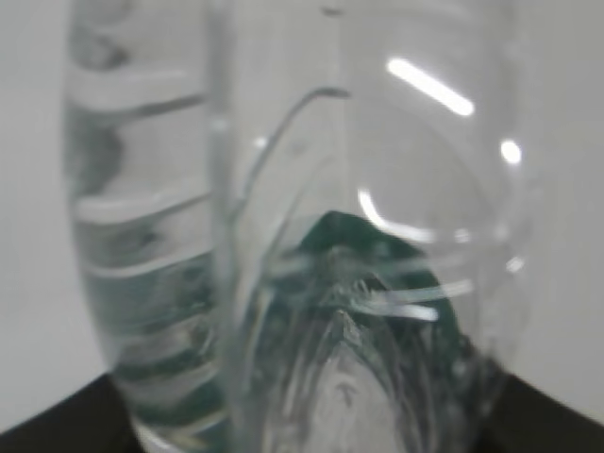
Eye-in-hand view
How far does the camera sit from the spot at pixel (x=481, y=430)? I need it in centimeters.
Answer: 6.4 cm
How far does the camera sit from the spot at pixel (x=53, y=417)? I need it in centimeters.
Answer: 6.8 cm
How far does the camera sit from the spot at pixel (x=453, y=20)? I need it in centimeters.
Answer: 35.1 cm
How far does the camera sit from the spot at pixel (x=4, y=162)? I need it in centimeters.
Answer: 32.6 cm
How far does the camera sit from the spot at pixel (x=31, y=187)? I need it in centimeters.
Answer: 35.3 cm
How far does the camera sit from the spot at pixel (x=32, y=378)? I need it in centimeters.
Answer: 35.7 cm
